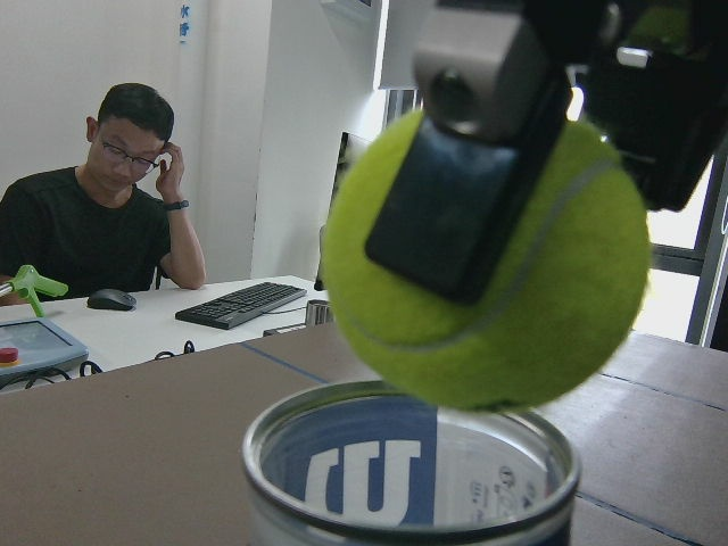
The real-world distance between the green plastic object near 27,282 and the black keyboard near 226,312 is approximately 41.1 cm.
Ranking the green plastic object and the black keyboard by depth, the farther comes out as the black keyboard.
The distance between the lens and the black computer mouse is 124.3 cm.
